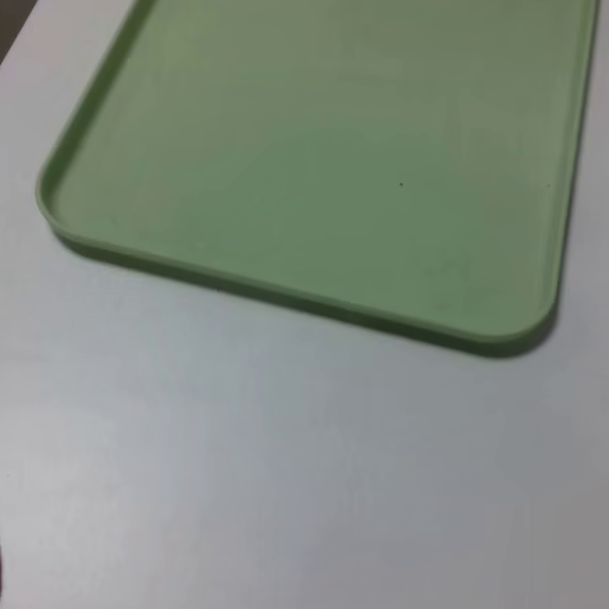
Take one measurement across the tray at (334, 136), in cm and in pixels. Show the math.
Physical size ≈ 27.0 cm
Opposite edges: (85, 98), (575, 166)
Size in the image = sqrt((575 - 85)^2 + (166 - 98)^2) = 495 px
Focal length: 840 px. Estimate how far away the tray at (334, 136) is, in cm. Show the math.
Depth = focal length * physical size / size in the image = 840 * 27.0 / 495 = 45.8 cm
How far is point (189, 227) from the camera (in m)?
0.434
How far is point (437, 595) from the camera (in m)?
0.344
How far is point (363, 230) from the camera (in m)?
0.434
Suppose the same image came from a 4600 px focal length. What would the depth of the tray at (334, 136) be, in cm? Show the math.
Depth = focal length * physical size / size in the image = 4600 * 27.0 / 495 = 250.9 cm
